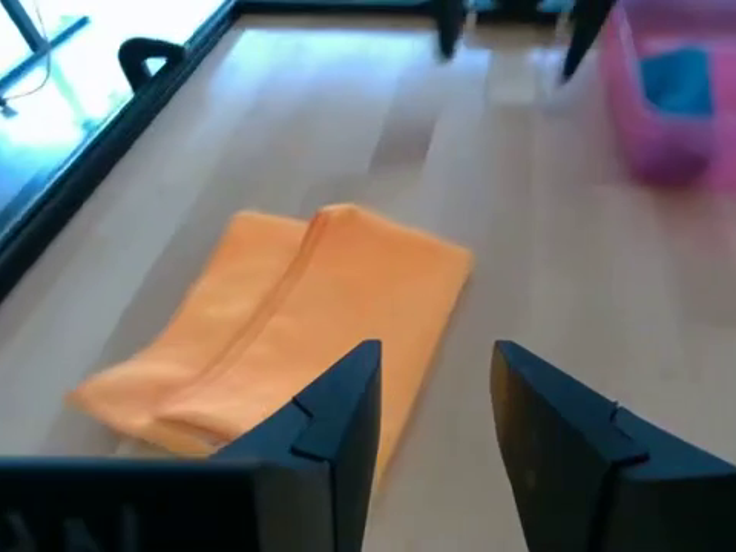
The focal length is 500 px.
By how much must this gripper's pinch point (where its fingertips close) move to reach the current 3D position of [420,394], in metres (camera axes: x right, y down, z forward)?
(0.017, 0.052, 0.192)

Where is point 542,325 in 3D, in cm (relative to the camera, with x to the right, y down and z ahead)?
(11.6, 3.3, 32.3)

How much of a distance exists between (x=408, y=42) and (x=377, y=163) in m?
0.238

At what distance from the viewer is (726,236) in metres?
0.357

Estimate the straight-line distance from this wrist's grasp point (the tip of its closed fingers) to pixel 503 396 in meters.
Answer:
0.018

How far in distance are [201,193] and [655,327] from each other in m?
0.376

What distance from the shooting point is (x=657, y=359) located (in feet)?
0.978

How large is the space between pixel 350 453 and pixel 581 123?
0.480 m

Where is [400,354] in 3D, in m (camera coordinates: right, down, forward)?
(0.022, 0.050, 0.316)

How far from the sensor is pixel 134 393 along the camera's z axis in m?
0.310

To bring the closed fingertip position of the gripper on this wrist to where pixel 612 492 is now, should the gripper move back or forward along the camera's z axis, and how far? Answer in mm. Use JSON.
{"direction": "back", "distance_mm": 51}

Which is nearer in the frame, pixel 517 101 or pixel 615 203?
pixel 615 203

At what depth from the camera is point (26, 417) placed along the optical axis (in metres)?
0.317

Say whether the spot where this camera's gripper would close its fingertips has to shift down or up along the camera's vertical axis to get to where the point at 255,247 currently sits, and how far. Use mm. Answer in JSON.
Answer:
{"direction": "up", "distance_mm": 42}

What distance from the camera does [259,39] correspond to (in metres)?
0.642

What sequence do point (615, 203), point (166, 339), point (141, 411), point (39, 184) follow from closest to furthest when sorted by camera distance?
1. point (141, 411)
2. point (166, 339)
3. point (615, 203)
4. point (39, 184)

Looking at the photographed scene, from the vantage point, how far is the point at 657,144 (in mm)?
367

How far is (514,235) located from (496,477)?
0.611ft

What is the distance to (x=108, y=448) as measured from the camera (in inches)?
11.76

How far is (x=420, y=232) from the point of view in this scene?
1.277 feet

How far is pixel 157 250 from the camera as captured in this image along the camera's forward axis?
15.96 inches

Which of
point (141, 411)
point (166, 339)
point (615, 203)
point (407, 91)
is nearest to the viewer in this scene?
point (141, 411)

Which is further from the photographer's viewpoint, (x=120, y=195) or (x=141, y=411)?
(x=120, y=195)

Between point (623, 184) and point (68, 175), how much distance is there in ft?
1.584

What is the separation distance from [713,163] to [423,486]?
32.6 cm

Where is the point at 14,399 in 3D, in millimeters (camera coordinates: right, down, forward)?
(-226, 79, 327)

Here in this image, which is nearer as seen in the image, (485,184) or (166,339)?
(166,339)
